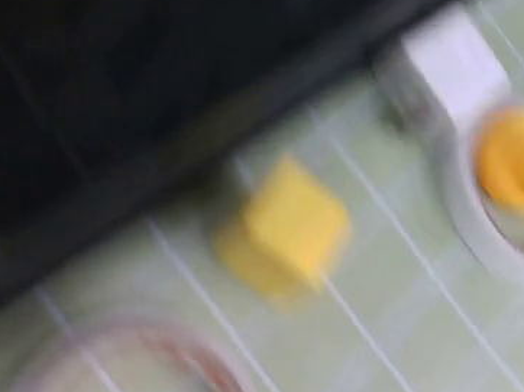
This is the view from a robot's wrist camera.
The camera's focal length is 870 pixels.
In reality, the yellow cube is 51 millimetres wide.
